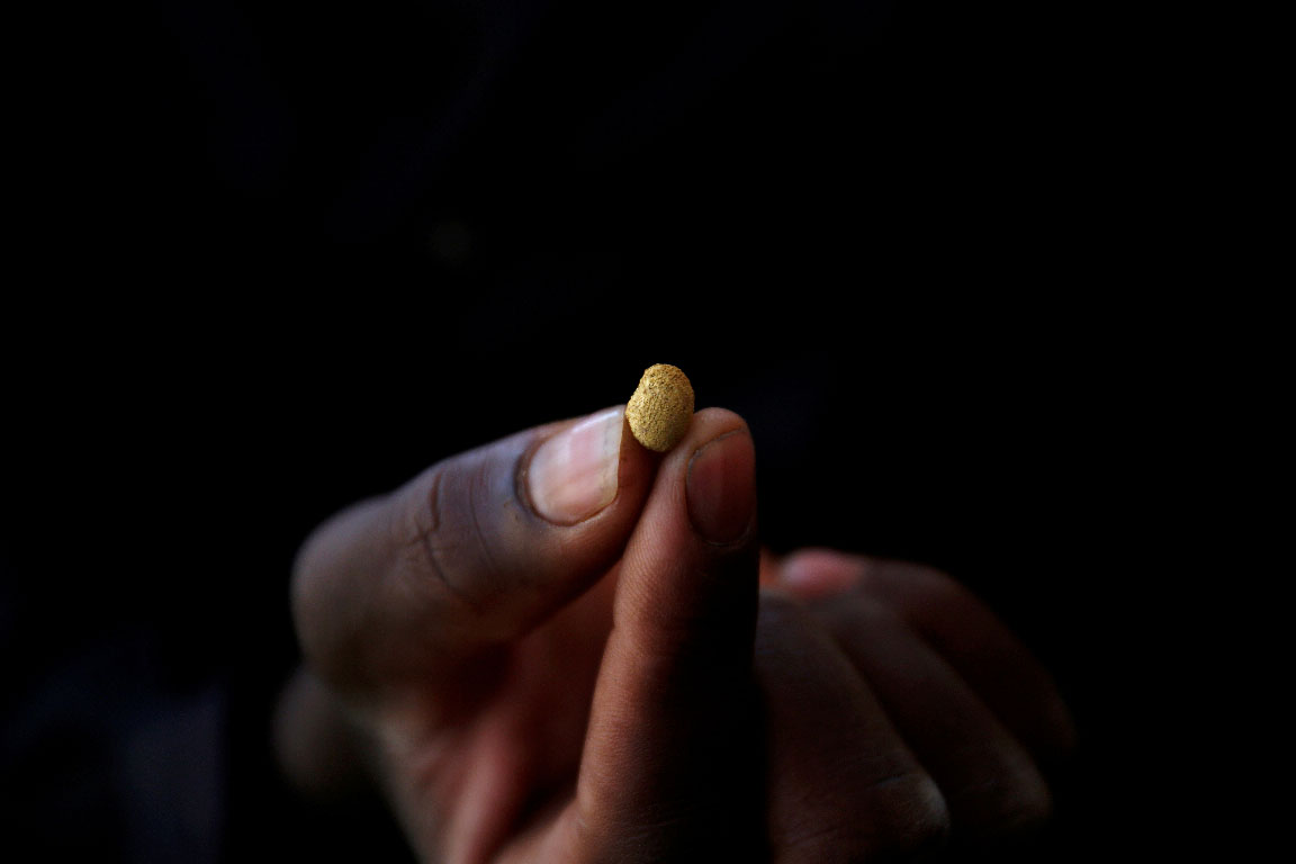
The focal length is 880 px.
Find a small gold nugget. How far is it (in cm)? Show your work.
Location: (662, 407)
Endpoints: (654, 450), (669, 366)
Size in the image = √((669 − 654)² + (450 − 366)²) = 85 px
Real size ≈ 1.1 cm
Distance from the camera = focal length × real size ÷ size in the image = 880 × 1.1 ÷ 85 = 11.4 cm
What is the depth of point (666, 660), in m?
0.108
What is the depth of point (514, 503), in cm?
11.6
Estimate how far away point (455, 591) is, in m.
0.120
